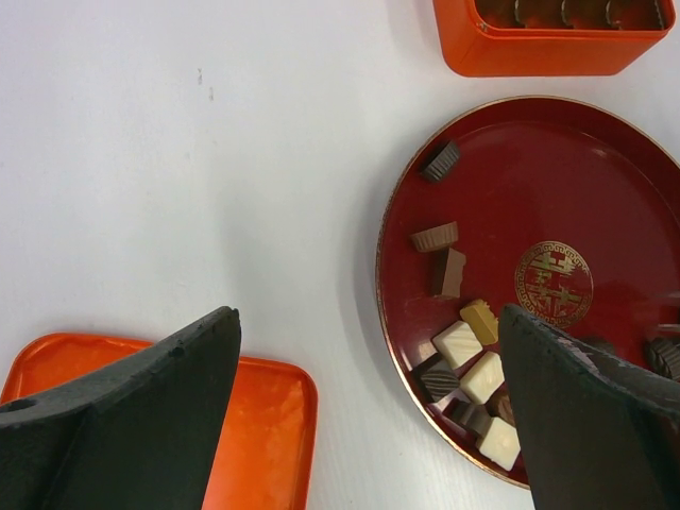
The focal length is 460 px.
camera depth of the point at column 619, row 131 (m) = 0.370
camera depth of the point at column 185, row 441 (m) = 0.107
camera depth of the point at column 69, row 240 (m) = 0.312
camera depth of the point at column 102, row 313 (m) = 0.306
